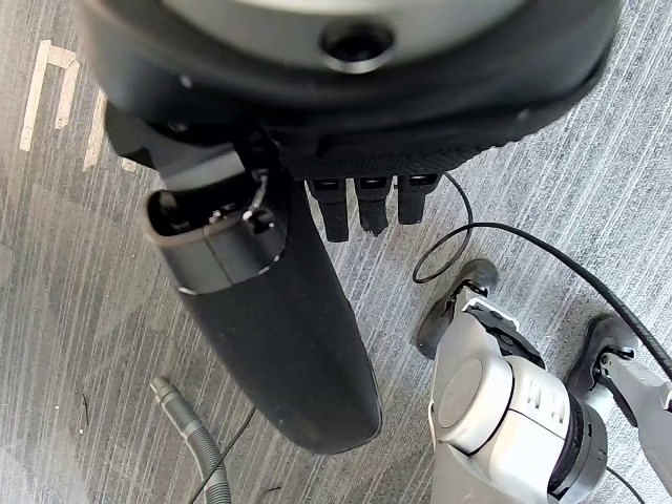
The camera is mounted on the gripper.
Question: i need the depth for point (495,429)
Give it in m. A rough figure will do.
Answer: Approximately 0.22 meters.

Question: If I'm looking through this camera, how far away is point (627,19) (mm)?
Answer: Approximately 464 millimeters.

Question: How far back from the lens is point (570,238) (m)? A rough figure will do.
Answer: Approximately 0.52 meters.

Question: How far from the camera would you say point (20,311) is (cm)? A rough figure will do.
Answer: Approximately 89 centimeters.

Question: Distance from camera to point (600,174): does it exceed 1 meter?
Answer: No.

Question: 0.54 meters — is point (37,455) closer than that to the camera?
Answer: No.

